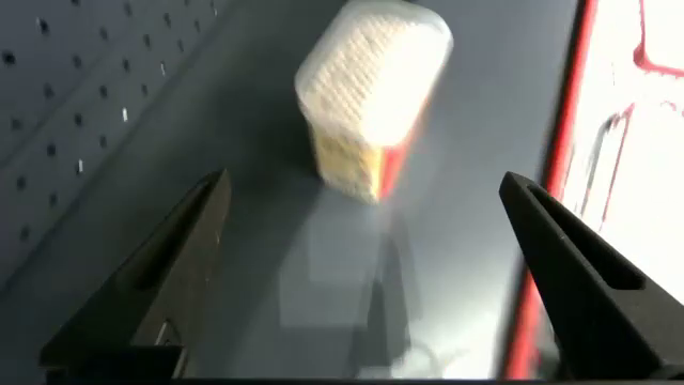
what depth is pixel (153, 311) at The camera is 0.073m from pixel (153, 311).
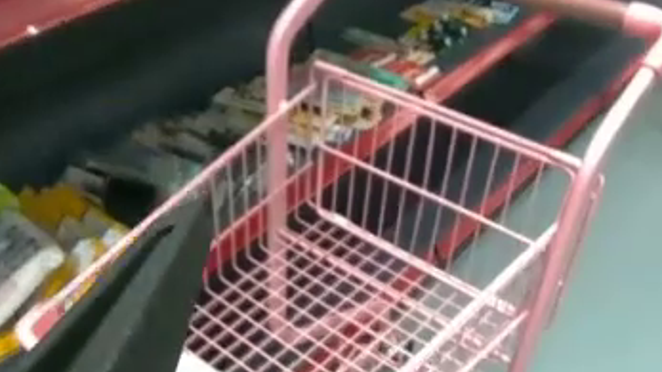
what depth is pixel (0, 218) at The camera is 0.929m from pixel (0, 218).
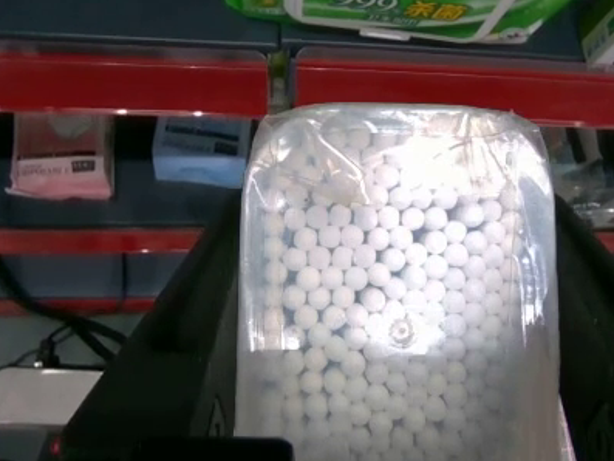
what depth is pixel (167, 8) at The camera is 0.301m from pixel (167, 8).
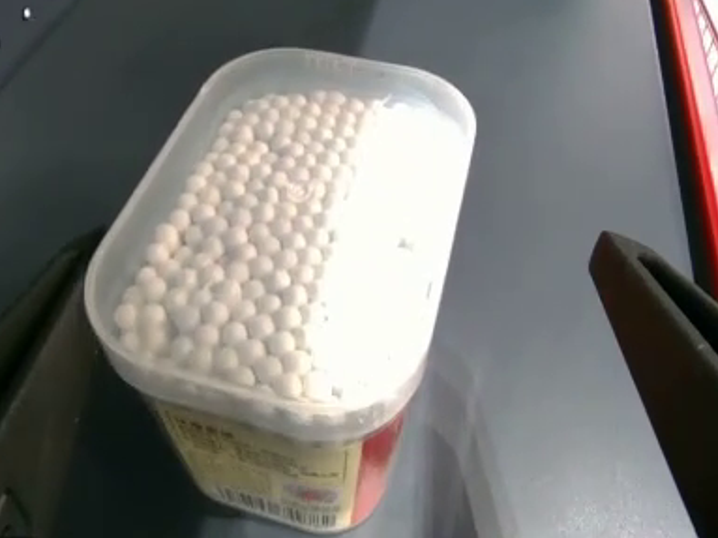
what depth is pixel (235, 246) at The camera is 0.105m from pixel (235, 246).
